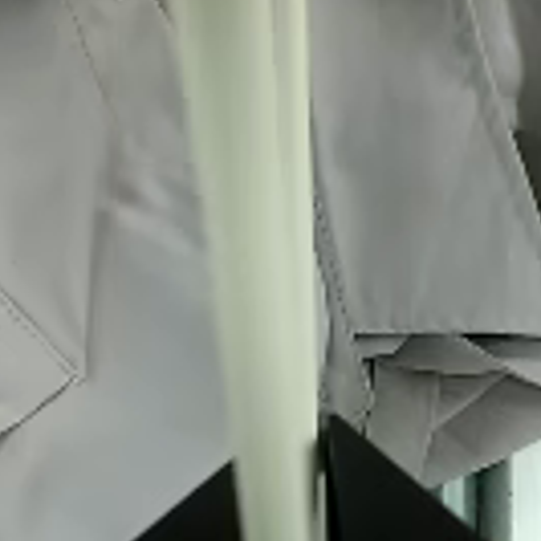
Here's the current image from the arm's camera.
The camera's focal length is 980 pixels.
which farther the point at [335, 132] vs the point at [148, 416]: The point at [335, 132].
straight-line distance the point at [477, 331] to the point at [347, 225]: 4.9cm.
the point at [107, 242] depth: 25.3cm.
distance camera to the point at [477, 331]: 28.4cm.
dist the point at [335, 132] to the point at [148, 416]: 10.1cm.
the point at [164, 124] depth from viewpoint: 25.5cm.
